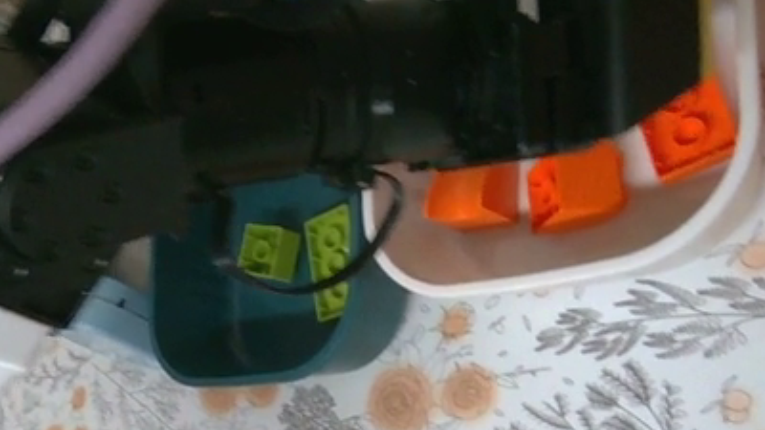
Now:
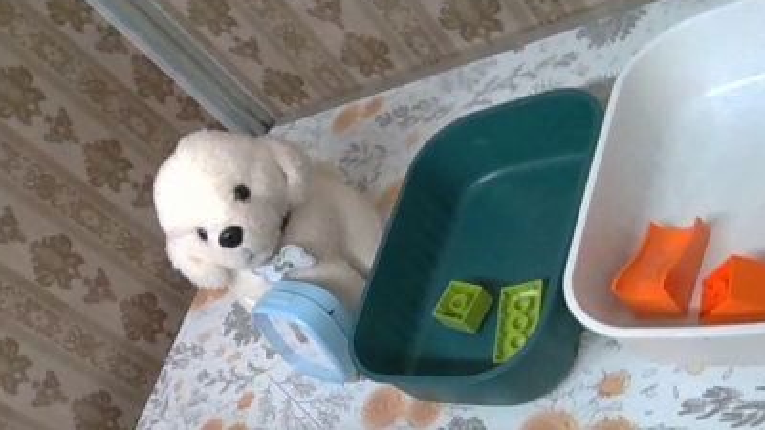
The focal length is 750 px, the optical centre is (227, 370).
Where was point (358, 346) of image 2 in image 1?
[162, 345]
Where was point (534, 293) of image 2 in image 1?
[342, 221]
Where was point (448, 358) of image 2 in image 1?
[271, 317]
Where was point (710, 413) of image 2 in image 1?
[570, 345]
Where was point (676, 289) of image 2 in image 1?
[498, 197]
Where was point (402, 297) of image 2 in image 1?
[199, 256]
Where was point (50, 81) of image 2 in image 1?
out of view
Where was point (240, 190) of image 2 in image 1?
out of view
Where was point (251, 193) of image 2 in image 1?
out of view
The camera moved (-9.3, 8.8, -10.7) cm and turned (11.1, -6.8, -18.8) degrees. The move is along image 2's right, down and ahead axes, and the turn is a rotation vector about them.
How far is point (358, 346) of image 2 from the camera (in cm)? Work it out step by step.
Same point in image 1: (162, 345)
Lens distortion: small
Without the rotation = (162, 345) rotated by (-11.1, 6.8, 18.8) degrees = (237, 483)
Shift in y = 483 - 346 = 137 px
Pixels from centre = 483 - 370 = 113 px
Depth = (focal length * move down - pixels from centre * move ahead) / shift = (750 * 8.8 - 113 * (-10.7)) / 137 = (6600 - (-1209.1)) / 137 = 7809.1 / 137 = 57.0 cm
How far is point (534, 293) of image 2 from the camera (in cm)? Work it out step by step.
Same point in image 1: (342, 221)
Lens distortion: small
Without the rotation = (342, 221) rotated by (-11.1, 6.8, 18.8) degrees = (451, 424)
Shift in y = 424 - 293 = 131 px
Pixels from centre = 424 - 370 = 54 px
Depth = (focal length * move down - pixels from centre * move ahead) / shift = (750 * 8.8 - 54 * (-10.7)) / 131 = (6600 - (-577.8)) / 131 = 7177.8 / 131 = 54.8 cm
